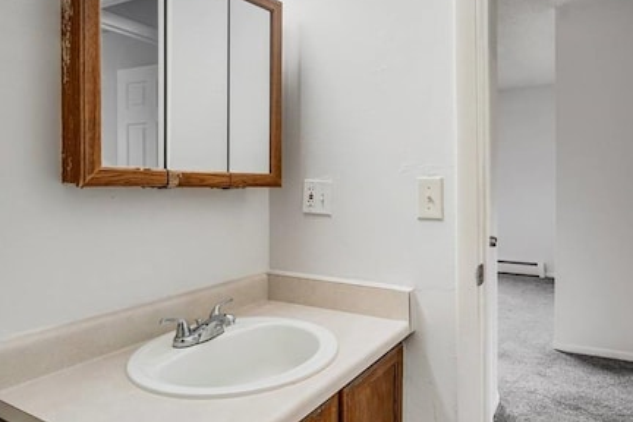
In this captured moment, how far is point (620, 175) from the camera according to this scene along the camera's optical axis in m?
2.71

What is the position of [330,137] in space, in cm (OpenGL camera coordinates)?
(5, 24, -146)

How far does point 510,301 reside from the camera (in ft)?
14.3

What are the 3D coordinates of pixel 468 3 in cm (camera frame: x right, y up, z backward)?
(42, 57, -119)

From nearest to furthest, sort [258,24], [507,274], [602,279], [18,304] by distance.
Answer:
[18,304], [258,24], [602,279], [507,274]

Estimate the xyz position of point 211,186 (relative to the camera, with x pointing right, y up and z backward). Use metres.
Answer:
(-0.28, 0.07, -1.31)

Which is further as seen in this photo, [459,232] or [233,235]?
[233,235]

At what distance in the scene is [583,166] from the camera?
2843 mm

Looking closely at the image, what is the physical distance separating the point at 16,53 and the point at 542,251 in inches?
227

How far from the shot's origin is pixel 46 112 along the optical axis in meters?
1.04

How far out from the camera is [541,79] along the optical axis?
5085 mm

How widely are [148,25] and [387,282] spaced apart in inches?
36.8

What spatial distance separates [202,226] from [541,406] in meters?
1.94

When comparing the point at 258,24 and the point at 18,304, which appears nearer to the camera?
the point at 18,304

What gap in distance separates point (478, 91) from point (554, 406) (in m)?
1.83

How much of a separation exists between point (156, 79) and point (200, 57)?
16 centimetres

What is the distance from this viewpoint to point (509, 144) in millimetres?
5647

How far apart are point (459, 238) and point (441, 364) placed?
1.20ft

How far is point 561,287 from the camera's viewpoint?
2.96 metres

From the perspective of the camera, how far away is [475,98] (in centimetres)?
120

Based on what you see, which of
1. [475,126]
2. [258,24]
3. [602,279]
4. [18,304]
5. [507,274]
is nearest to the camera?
[18,304]

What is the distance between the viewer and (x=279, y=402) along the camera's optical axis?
2.82 ft

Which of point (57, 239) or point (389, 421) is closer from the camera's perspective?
point (57, 239)
